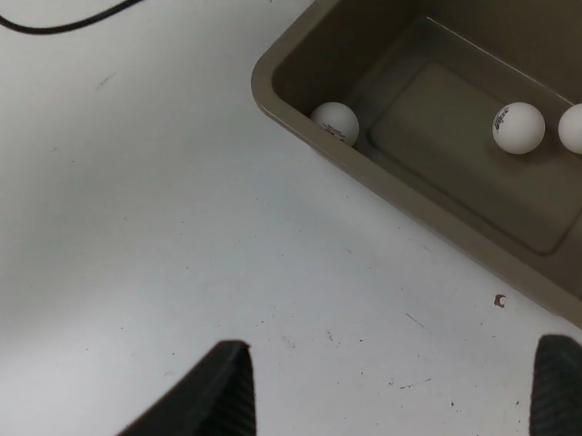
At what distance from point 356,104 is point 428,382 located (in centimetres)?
23.3

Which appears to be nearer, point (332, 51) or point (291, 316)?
point (291, 316)

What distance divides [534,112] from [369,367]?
233mm

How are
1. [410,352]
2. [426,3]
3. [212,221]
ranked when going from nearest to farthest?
[410,352]
[212,221]
[426,3]

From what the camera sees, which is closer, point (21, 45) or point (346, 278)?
point (346, 278)

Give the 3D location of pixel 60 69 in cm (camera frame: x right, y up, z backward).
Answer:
(-18.9, 12.3, -60.3)

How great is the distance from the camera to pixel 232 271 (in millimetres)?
524

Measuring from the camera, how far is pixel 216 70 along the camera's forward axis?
0.597 m

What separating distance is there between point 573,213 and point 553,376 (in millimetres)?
465

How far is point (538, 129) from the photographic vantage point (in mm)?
522

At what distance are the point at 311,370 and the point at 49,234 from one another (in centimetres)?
22.0

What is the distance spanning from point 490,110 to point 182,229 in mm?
267

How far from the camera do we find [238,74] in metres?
0.595

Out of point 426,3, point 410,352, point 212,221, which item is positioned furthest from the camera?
point 426,3

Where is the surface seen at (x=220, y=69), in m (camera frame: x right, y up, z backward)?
(-0.059, 0.125, -0.598)

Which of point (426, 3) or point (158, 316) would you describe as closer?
point (158, 316)

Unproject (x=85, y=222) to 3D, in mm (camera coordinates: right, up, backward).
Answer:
(-153, -3, -546)

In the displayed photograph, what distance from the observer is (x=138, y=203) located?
55.0 centimetres

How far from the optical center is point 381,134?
56.3 centimetres

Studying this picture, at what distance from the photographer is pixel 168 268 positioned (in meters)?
0.527

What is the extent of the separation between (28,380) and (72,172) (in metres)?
0.158

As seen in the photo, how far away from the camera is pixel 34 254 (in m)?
0.538

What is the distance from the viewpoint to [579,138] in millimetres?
525
